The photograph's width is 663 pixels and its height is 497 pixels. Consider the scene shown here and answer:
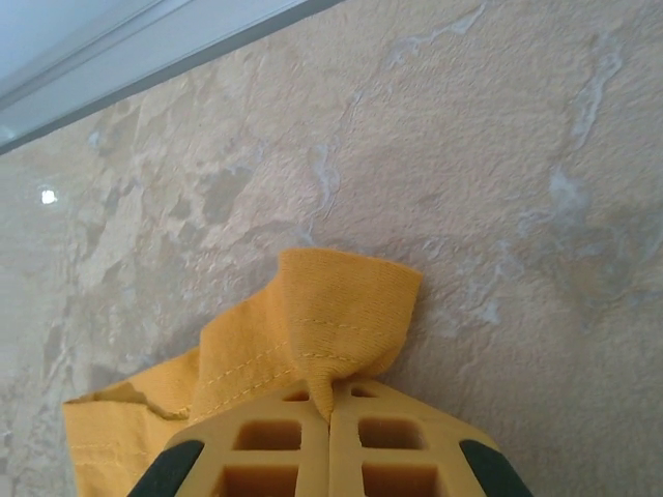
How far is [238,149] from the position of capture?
12.2 centimetres

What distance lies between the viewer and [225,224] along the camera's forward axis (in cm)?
12.4

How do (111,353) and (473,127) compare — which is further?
(111,353)

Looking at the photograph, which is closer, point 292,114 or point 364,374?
point 364,374

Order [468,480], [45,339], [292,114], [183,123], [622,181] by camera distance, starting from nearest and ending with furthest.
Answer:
[468,480] → [622,181] → [292,114] → [183,123] → [45,339]

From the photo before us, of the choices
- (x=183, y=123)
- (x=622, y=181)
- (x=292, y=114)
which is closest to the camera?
(x=622, y=181)

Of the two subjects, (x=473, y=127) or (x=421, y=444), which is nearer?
(x=421, y=444)

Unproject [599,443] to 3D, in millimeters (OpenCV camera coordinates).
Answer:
(50, 36, 74)

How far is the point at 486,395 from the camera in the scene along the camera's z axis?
0.278 feet

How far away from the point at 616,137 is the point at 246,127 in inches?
3.61

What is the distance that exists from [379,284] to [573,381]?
0.04 metres

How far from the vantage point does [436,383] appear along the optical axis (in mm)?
90

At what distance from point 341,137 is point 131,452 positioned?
0.380 feet

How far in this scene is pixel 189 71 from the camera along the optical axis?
0.13 metres

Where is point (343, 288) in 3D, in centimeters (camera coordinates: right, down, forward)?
(0.3, 0.9, 8.7)

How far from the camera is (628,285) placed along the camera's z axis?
0.239 feet

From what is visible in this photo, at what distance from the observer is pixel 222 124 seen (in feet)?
0.41

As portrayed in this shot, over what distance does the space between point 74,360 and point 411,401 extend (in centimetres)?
14.9

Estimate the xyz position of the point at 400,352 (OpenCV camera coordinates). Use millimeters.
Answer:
(17, 25, 95)

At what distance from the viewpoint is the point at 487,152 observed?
3.38 inches

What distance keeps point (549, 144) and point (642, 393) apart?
0.159 ft

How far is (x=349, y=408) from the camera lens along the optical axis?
7.2 cm

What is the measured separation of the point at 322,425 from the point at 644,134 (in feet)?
0.25
